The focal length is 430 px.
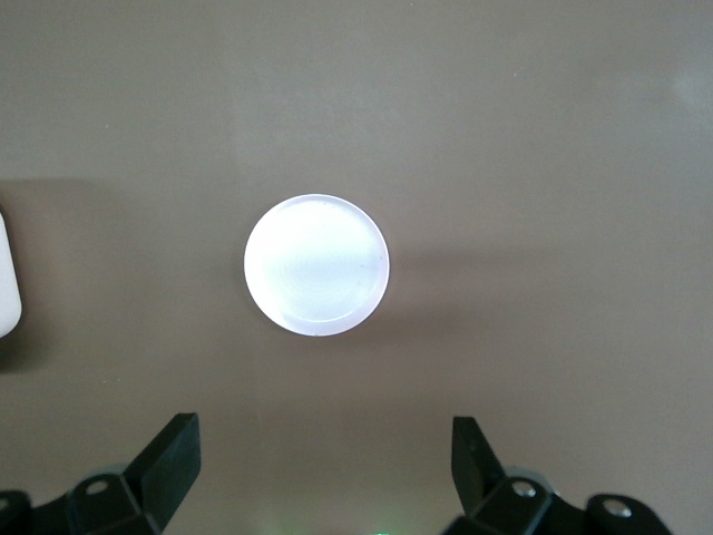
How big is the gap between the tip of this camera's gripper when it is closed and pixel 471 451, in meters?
0.059

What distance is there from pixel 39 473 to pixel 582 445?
79.6 cm

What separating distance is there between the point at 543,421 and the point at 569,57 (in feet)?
1.596

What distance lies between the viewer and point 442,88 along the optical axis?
524 millimetres

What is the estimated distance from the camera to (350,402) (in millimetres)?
608

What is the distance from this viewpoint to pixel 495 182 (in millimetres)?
548

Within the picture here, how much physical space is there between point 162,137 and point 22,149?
0.177 m

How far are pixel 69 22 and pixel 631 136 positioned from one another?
0.697m

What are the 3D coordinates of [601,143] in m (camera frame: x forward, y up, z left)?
(0.538, 0.159, -0.304)

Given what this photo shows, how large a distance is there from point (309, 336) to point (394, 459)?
0.226 m

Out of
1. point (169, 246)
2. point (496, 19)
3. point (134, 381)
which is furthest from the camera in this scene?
point (134, 381)

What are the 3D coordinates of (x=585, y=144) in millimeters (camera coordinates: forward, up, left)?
(539, 158, -284)

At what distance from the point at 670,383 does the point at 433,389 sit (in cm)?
33.6

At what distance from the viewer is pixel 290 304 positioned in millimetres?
574

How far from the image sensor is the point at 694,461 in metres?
0.630

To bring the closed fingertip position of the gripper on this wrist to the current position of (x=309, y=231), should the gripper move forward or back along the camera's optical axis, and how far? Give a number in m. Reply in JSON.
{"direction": "forward", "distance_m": 0.393}

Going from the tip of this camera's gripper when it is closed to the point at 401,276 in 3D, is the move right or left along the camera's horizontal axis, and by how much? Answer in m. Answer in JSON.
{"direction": "right", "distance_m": 0.067}

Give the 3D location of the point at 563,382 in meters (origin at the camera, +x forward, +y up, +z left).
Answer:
(0.604, -0.160, -0.287)

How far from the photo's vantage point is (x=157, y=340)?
0.588 m

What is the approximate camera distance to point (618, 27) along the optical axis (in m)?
0.511

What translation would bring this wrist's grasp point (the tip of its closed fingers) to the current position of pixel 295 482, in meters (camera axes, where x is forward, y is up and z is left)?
(0.470, -0.254, 0.083)

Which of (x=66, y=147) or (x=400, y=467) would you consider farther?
(x=400, y=467)

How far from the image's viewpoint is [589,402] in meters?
0.610

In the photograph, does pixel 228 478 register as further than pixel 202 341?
Yes

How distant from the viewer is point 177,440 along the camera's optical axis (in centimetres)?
13.0

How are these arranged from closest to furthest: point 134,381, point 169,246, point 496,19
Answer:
1. point 496,19
2. point 169,246
3. point 134,381
